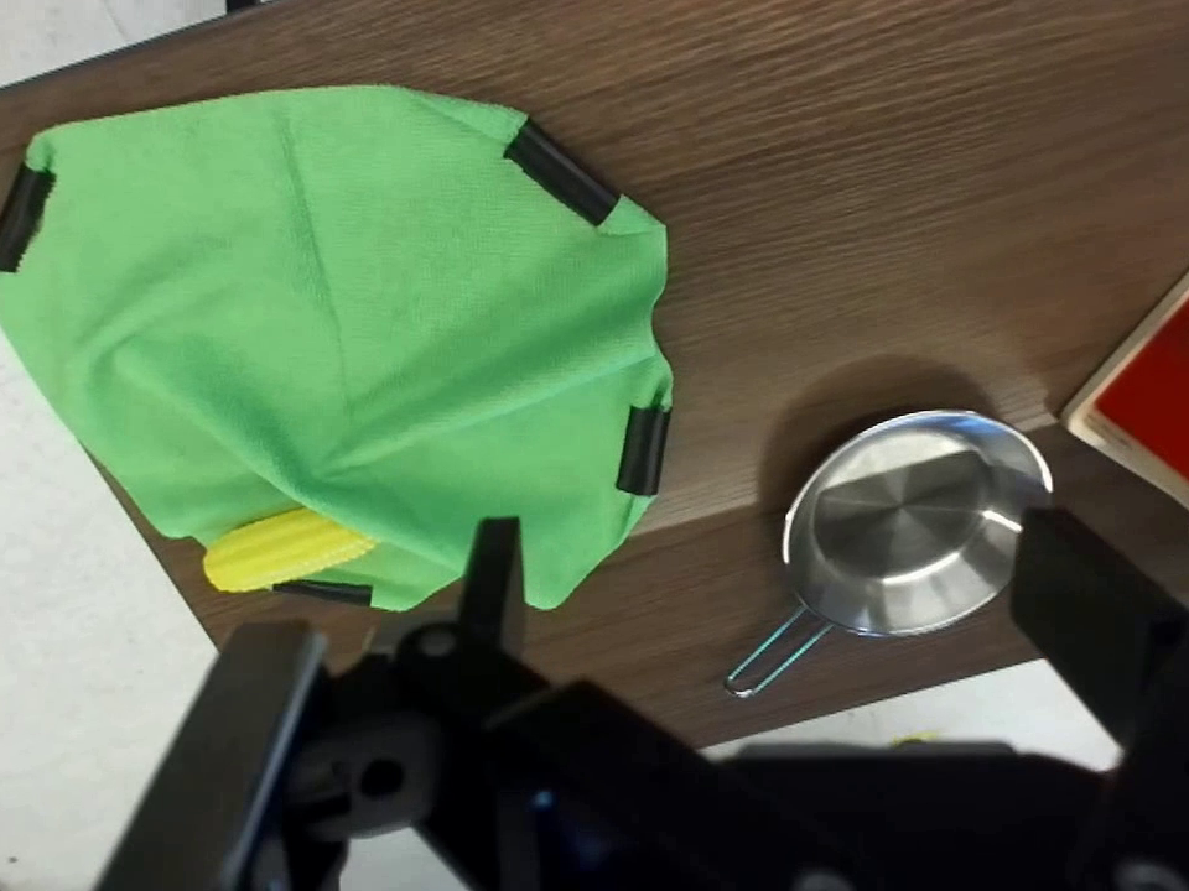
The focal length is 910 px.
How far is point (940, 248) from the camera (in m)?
0.399
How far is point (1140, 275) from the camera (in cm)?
41.3
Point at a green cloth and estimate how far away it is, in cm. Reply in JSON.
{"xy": [330, 326], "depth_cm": 38.7}
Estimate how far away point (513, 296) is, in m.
0.384
